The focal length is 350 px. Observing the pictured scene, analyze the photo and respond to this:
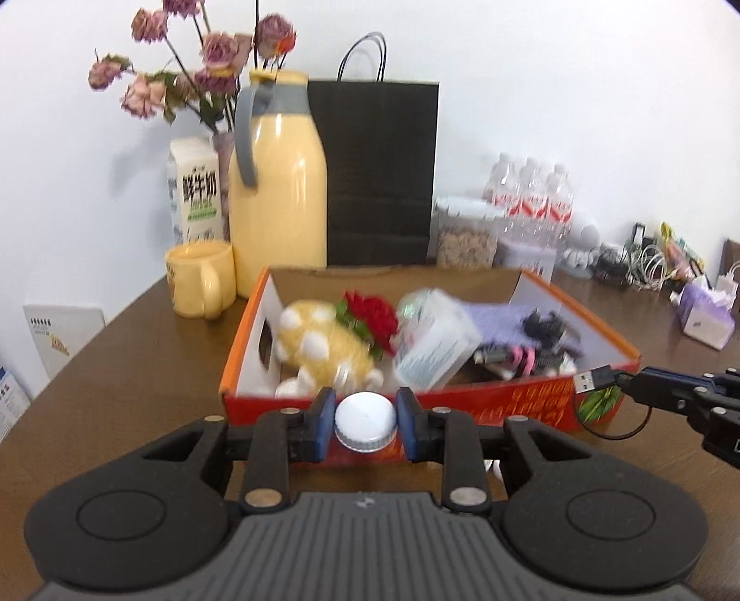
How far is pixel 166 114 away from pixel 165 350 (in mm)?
364

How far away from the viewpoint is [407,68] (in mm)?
553

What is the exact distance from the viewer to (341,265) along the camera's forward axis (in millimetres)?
593

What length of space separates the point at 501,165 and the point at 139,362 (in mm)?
672

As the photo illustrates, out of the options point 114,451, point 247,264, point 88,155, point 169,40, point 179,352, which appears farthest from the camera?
point 88,155

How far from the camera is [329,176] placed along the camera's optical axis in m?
0.543

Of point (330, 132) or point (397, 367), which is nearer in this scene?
point (397, 367)

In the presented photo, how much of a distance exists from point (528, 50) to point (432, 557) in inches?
31.40

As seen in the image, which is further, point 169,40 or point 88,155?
point 88,155

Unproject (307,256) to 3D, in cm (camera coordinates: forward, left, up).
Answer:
(46.3, 8.4, 6.0)

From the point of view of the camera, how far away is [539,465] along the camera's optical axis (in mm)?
65

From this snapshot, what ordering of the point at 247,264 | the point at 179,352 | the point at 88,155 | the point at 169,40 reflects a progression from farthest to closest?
the point at 88,155, the point at 169,40, the point at 247,264, the point at 179,352

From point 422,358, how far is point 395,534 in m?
0.205

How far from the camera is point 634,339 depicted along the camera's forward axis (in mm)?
409

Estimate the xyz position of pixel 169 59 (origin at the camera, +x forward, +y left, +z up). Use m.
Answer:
(0.511, 0.416, 0.509)

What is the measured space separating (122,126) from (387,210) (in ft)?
2.064

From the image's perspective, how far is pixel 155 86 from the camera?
363 mm

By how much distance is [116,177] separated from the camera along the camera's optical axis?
0.609 m

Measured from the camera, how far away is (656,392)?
142 millimetres

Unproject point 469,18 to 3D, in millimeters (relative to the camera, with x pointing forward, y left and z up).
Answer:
(503, -197, 558)

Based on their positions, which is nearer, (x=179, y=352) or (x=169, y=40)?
(x=179, y=352)

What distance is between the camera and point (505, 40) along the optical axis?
51.8 centimetres
